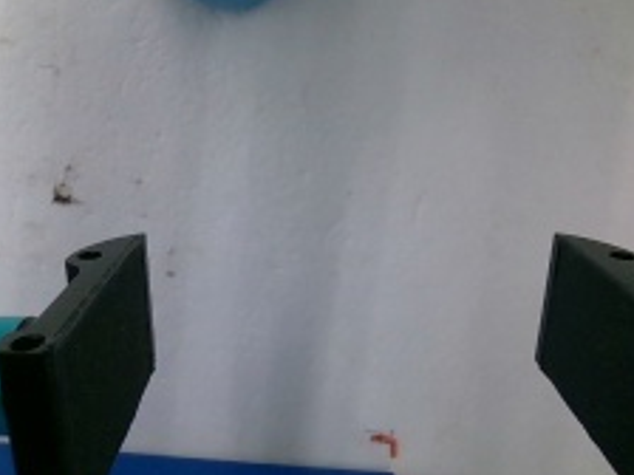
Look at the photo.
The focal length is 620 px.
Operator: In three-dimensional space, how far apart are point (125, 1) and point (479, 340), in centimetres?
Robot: 16 cm.
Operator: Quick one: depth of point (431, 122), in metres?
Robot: 0.20 m.
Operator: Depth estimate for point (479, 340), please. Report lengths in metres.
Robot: 0.21 m.
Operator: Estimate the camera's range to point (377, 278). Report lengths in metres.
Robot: 0.20 m.
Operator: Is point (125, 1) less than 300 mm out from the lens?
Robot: Yes.
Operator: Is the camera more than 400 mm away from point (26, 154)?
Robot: No.
